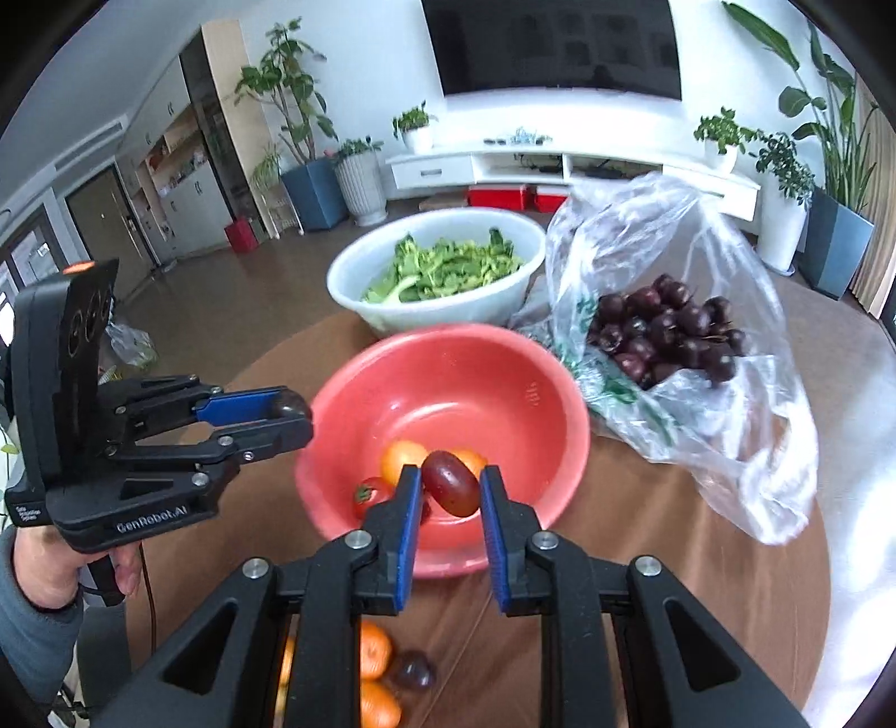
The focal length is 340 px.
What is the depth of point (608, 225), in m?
0.230
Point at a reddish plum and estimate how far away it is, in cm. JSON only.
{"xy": [451, 491], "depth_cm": 11.5}
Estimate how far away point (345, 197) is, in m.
1.960
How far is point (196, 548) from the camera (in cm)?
23.1
